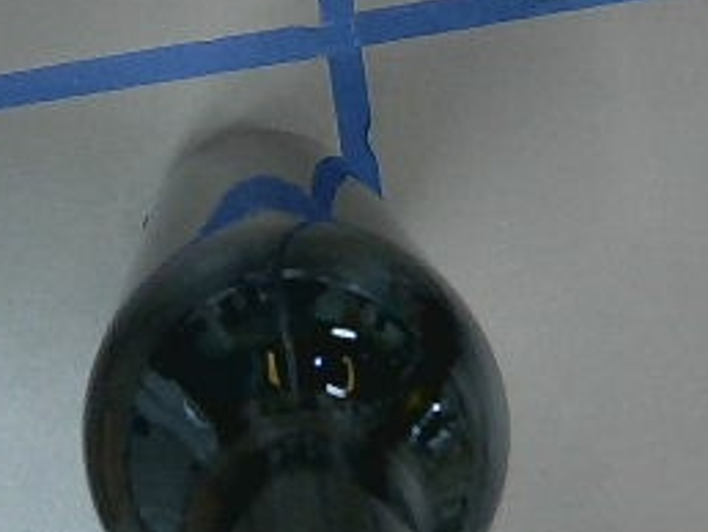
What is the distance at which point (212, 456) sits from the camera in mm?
195

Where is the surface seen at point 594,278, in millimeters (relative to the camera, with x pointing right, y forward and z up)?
(70, 380, -3)

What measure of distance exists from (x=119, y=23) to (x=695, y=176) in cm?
17.2

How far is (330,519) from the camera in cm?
16.4

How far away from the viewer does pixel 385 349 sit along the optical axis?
206mm

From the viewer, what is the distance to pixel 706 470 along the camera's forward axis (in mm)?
397

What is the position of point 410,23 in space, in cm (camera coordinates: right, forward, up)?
(1.6, 35.9, 6.9)

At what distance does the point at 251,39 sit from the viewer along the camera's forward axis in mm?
356

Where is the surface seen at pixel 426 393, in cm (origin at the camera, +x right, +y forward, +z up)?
(1.1, 20.9, -2.0)

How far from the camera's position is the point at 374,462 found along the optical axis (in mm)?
185

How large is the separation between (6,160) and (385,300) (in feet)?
0.603

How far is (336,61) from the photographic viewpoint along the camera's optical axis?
0.359 meters

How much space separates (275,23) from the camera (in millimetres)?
355

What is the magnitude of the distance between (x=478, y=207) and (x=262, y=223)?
160 mm

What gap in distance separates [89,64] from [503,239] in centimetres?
13.0

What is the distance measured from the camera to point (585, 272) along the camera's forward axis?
0.380 metres

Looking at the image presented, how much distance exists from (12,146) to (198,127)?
0.054m
